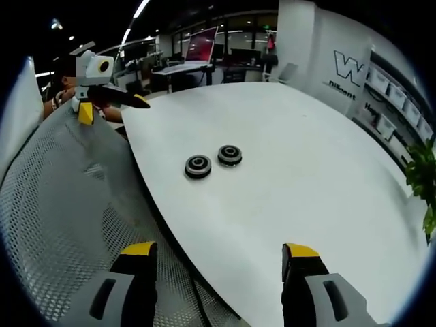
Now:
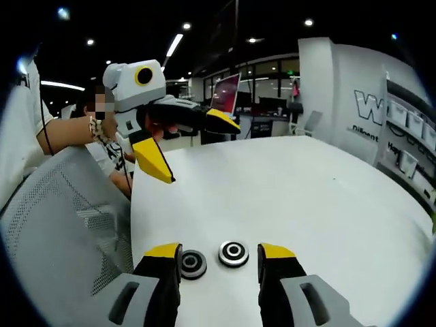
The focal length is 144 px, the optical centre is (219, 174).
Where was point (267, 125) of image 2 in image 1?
[240, 74]
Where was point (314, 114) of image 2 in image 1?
[289, 66]
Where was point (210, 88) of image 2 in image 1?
[178, 43]
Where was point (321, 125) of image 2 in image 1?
[296, 76]
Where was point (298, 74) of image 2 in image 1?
[274, 29]
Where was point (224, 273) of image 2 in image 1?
[225, 170]
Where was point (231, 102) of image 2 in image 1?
[207, 52]
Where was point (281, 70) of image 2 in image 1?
[256, 24]
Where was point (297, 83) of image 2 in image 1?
[273, 37]
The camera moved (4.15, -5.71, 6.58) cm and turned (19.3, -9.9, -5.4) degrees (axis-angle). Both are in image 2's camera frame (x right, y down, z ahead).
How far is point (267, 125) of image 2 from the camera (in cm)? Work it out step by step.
Same point in image 1: (240, 74)
Lens distortion: too large to triangulate
Depth ≈ 217.0 cm
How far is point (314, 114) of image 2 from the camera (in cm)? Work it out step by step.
Same point in image 1: (289, 66)
Lens distortion: too large to triangulate
Depth ≈ 173.9 cm
